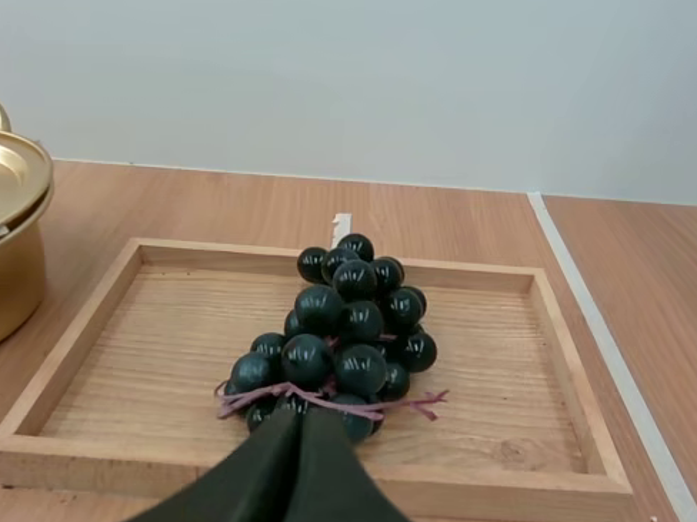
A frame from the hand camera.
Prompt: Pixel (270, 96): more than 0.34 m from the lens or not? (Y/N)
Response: Y

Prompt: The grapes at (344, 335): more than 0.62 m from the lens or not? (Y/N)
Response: N

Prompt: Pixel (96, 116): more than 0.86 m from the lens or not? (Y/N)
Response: N

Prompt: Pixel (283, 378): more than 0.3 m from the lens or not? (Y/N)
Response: N

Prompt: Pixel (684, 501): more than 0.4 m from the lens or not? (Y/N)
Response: N

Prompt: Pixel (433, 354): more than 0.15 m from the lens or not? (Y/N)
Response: Y

